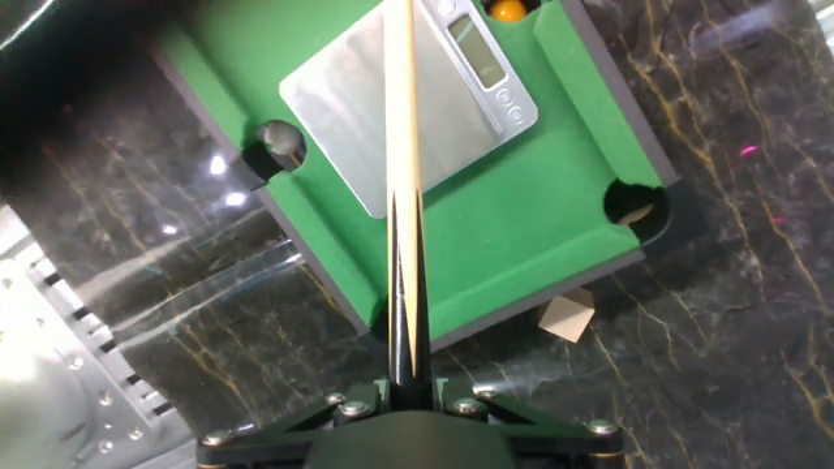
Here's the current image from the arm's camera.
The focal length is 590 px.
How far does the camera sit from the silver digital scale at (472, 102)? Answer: 13.5 in
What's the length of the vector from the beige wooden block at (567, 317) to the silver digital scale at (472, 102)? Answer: 7.0 in
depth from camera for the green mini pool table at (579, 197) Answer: 14.3 in
